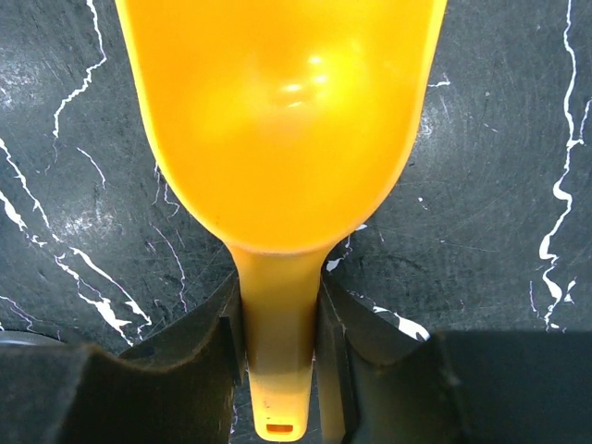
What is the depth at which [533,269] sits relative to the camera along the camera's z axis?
5.86 inches

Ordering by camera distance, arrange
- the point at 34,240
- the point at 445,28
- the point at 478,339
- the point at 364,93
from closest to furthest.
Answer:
the point at 478,339
the point at 364,93
the point at 445,28
the point at 34,240

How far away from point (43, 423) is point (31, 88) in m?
0.125

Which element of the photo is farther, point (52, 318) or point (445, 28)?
point (52, 318)

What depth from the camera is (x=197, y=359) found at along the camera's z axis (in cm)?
6.8

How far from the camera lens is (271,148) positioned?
0.094 meters

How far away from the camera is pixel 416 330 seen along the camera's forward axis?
16.4 cm

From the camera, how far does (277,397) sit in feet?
0.463

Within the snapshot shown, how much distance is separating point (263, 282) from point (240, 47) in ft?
0.190

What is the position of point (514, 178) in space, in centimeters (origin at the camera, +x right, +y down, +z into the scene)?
(7.2, -1.4, 13.3)

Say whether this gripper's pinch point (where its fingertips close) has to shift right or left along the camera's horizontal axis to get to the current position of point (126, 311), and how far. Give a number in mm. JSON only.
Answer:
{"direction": "left", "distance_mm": 65}

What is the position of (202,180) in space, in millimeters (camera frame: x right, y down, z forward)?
(-22, -10, 94)

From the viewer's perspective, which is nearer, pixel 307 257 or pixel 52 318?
pixel 307 257

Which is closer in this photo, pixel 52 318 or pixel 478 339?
pixel 478 339

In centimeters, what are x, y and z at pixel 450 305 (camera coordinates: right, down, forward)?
(6.1, 3.3, 15.8)

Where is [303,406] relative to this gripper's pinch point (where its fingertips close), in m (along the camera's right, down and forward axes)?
(0.008, 0.047, -0.002)

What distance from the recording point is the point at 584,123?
12.4 centimetres

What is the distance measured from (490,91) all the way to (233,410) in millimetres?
171

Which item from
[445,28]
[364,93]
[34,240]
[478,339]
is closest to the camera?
[478,339]

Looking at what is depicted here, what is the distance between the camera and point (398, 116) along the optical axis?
91 millimetres

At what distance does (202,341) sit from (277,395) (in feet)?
0.236

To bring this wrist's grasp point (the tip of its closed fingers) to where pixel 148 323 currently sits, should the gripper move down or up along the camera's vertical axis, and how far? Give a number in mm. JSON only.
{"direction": "down", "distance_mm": 22}

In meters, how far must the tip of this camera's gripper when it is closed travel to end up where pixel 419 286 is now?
0.053

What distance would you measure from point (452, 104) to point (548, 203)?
5.0 cm

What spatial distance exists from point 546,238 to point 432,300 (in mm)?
45

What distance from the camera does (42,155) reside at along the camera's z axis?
0.132 metres

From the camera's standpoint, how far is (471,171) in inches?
5.20
